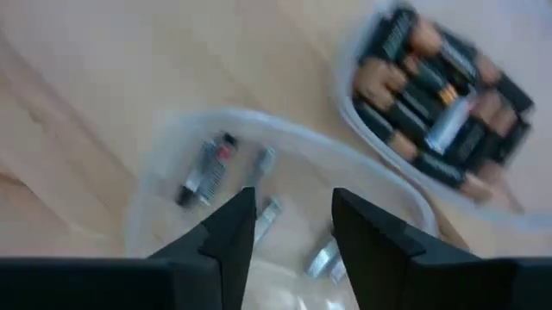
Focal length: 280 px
The depth of the surface at (x=281, y=181) is one hundred seventy-four millimetres.
In camera coordinates, the surface at (x=141, y=251) has a depth of one hundred seventy-five millimetres.
From where the picture was taken, the surface at (x=82, y=157) is about one hundred sixty-five millimetres away.
Looking through the camera, the surface at (x=191, y=148) is about one hundred sixty-nine millimetres away.
